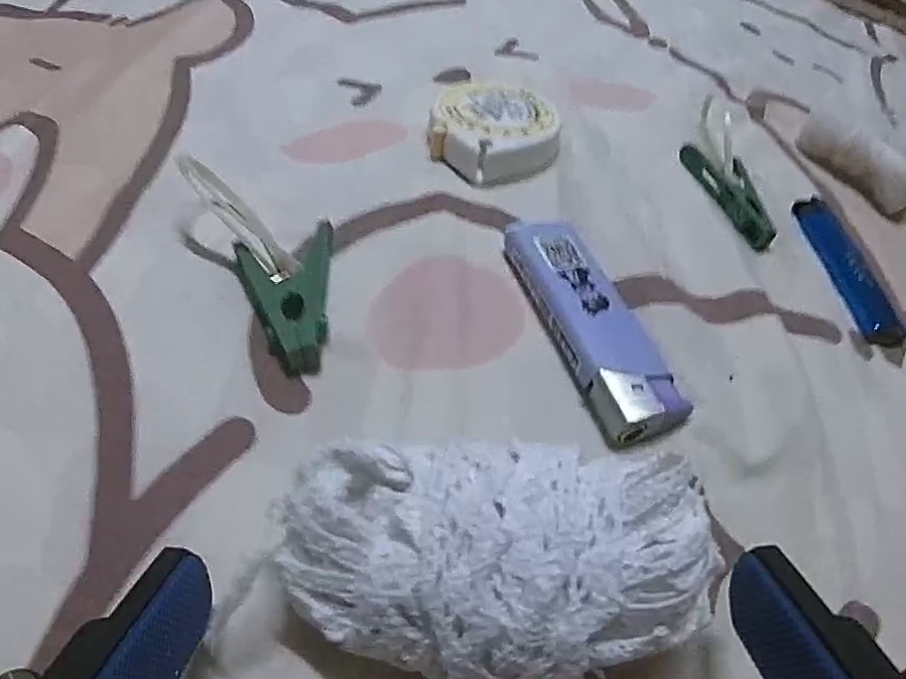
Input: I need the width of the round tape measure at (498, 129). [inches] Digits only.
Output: 2
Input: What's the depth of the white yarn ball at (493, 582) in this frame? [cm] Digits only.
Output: 9
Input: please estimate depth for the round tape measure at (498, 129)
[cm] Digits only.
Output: 22
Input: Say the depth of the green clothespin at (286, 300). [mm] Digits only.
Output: 165
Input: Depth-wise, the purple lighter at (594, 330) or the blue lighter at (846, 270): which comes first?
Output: purple lighter
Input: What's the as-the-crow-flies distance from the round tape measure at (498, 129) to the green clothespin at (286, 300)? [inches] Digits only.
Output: 4
